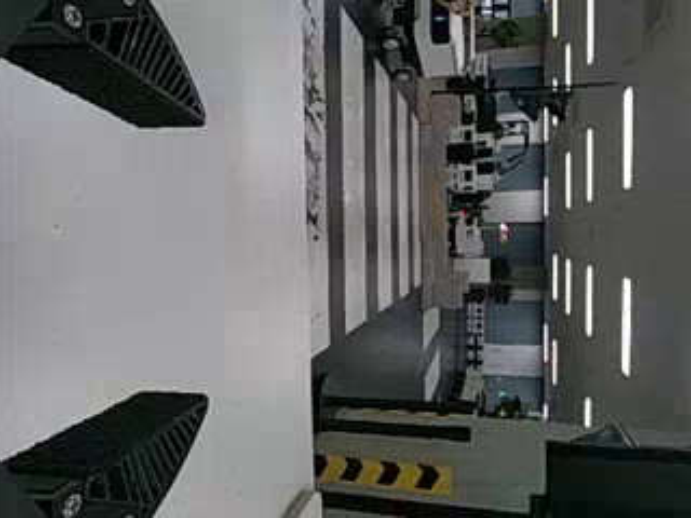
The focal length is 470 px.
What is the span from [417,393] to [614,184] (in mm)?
4038

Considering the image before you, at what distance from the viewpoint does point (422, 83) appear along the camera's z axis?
618.6 cm

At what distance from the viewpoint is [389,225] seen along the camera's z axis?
4.559 metres

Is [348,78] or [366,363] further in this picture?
[366,363]

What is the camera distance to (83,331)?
31.0 cm

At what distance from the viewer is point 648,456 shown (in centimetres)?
138.0

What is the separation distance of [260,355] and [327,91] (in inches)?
104.16

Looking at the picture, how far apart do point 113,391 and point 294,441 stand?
0.331 metres

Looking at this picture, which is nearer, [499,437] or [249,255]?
[249,255]

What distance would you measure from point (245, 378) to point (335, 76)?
113.55 inches

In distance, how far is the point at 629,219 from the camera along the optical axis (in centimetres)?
561.5

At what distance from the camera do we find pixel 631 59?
5514 mm

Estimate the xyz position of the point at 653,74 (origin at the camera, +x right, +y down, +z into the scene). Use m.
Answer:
(3.331, -2.004, 4.806)

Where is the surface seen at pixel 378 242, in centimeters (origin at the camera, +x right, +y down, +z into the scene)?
(30.4, -14.5, 417.3)

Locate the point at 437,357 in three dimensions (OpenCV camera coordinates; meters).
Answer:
(1.643, 1.751, 8.271)

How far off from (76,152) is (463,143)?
9.100 metres

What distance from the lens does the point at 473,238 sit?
365.22 inches

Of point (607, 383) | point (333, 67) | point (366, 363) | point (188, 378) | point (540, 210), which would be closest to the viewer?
point (188, 378)

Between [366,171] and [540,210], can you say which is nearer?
[366,171]

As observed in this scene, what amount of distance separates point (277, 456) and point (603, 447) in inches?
51.20

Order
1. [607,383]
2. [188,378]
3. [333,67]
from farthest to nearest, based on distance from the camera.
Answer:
[607,383]
[333,67]
[188,378]

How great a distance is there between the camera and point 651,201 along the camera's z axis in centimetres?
485.1

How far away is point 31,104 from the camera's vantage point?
0.913ft
